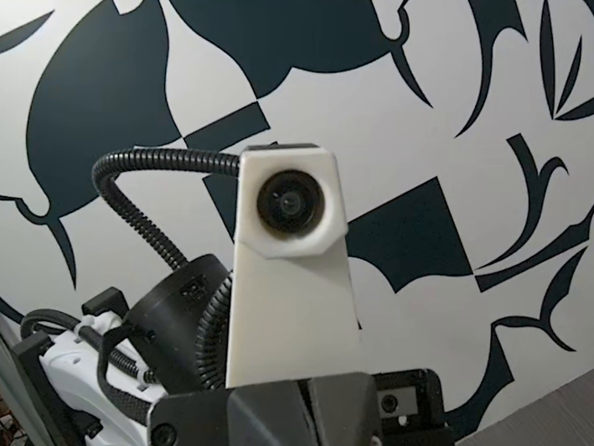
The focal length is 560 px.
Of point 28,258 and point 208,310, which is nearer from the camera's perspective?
point 208,310

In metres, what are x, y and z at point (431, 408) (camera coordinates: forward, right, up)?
(0.194, 0.048, -0.062)

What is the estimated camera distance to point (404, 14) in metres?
0.663

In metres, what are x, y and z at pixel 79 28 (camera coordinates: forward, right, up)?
(0.651, -0.231, 0.196)

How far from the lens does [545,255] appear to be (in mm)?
727

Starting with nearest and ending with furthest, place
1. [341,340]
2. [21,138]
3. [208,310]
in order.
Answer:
[341,340] → [208,310] → [21,138]

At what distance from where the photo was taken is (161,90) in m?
0.665

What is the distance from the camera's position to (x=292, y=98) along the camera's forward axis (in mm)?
674

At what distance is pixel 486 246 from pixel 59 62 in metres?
0.544

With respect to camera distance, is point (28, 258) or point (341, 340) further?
point (28, 258)

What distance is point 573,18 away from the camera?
0.674 meters

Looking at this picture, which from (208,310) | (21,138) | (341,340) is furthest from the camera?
(21,138)

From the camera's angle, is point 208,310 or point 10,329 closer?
point 208,310

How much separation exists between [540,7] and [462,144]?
0.180 m

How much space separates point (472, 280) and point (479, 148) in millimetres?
163

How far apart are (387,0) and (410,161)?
0.585ft

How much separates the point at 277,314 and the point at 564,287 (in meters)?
0.663

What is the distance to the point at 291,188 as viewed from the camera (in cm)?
18.4

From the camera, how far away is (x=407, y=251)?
2.349 feet

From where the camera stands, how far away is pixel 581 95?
27.24 inches

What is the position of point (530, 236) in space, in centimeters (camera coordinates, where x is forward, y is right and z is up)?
(72.2, 31.3, -1.9)

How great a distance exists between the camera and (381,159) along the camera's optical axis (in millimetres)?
694

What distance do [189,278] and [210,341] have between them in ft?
0.102
